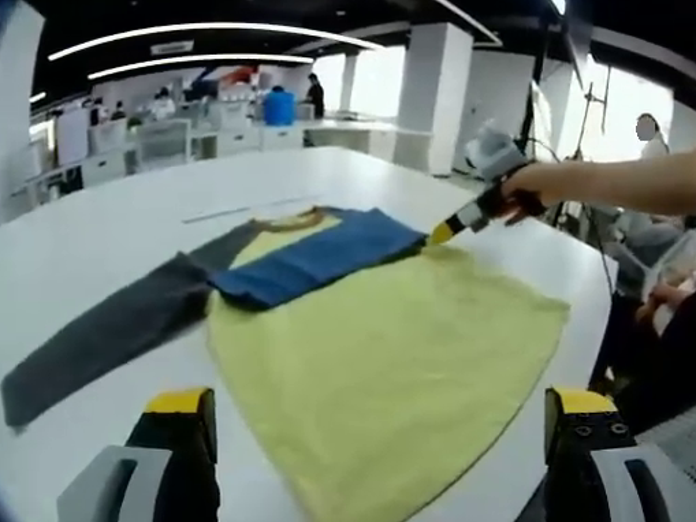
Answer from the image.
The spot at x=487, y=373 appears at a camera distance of 21.9 cm.
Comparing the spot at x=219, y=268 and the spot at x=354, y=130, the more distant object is the spot at x=354, y=130.
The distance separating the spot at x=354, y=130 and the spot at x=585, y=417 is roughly 318.8 cm.
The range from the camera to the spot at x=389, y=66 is 479.4 cm.
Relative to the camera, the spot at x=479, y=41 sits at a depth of 361.6 cm.
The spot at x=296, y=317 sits 26.7 cm from the camera.
